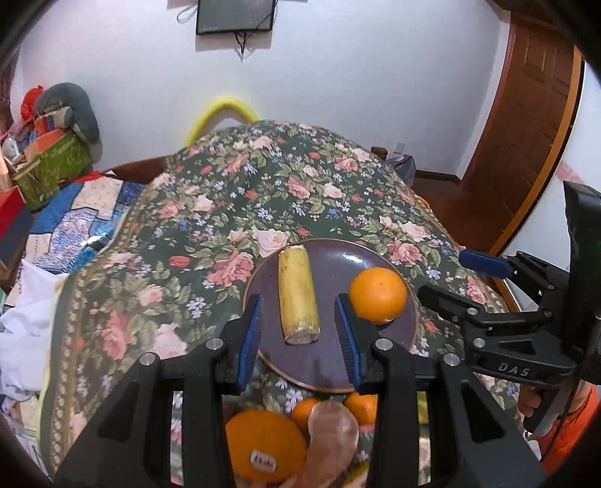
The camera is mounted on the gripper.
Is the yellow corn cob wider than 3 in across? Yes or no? No
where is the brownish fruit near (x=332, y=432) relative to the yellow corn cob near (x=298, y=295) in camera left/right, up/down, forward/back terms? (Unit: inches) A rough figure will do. 1 in right, 4 in down and 3 in back
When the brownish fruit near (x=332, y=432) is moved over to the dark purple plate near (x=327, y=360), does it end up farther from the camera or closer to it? Farther
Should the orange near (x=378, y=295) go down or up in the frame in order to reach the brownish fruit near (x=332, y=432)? Down
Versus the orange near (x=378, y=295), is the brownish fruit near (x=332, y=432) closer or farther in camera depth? Closer
